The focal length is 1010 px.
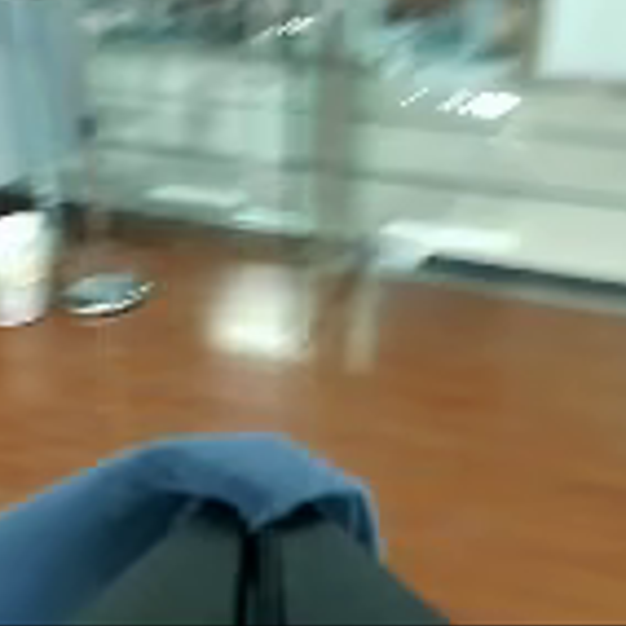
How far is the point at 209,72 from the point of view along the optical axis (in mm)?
2176

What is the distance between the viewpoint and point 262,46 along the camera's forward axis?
6.877 feet

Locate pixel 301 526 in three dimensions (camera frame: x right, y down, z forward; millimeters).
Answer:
(-2, 35, 167)

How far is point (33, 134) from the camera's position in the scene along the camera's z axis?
7.745 ft

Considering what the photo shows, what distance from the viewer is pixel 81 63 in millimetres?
2272

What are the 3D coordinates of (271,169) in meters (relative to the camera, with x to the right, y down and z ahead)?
(-0.094, -0.319, 2.247)

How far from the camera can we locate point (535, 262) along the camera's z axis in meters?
2.115

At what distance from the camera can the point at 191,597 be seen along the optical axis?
137mm

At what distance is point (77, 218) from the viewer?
8.174ft

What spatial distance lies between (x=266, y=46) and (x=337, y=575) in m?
2.037

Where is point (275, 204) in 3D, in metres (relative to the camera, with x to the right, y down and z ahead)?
(-0.085, -0.245, 2.287)

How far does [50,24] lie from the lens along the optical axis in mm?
2229

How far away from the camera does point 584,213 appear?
6.665 feet
